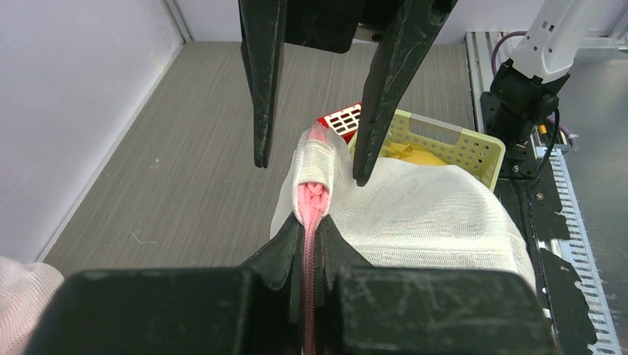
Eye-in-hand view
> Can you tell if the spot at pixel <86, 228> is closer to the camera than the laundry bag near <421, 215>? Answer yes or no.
No.
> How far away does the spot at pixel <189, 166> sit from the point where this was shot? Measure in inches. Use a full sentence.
The camera is separated from the spot at pixel <189, 166> by 24.1 in.
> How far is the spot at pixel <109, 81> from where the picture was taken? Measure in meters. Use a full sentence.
In this image, the depth of the spot at pixel <109, 81> is roughly 0.665 m.
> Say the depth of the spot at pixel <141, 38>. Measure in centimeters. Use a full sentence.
The range from the camera to the spot at pixel <141, 38> is 74.0 cm.
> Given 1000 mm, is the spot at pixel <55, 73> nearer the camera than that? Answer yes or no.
Yes.
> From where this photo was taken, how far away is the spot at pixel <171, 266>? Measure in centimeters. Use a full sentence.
The spot at pixel <171, 266> lies at roughly 50.1 cm from the camera.
